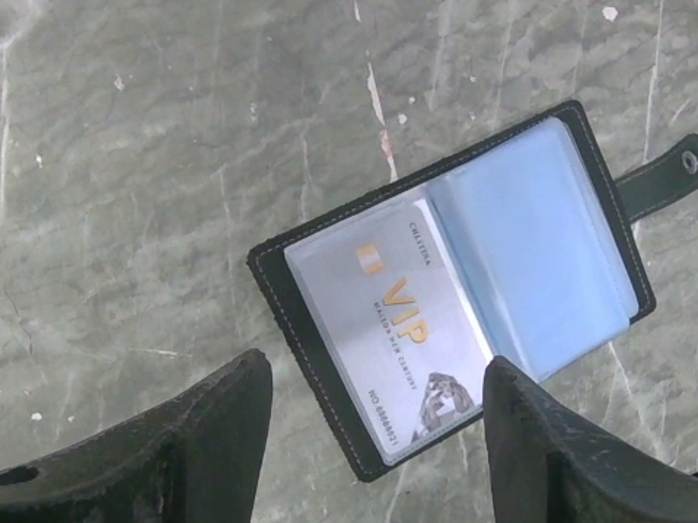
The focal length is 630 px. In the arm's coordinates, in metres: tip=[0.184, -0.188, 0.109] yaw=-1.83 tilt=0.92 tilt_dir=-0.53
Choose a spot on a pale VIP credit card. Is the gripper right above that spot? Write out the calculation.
Pale VIP credit card: pixel (392, 313)
Going straight down, the gripper lands at: (302, 331)
Error right in the image ≈ 0.036 m
Error up in the image ≈ 0.006 m
Image right, in the arm's axes = (cos(yaw), sin(yaw)) = (cos(-1.83), sin(-1.83)) = (-0.256, -0.967)
Image up, in the arm's axes = (-sin(yaw), cos(yaw)) = (0.967, -0.256)
Move = error right × image right + error up × image up = 0.036 × (-0.256, -0.967) + 0.006 × (0.967, -0.256) = (-0.003, -0.036) m
Target = tip + move = (0.184, -0.188) + (-0.003, -0.036) = (0.181, -0.224) m
Distance to move = √((-0.003)² + (-0.036)²) = 0.036 m
Lined up (within 0.02 m)? 0.036 ≥ 0.02, so no
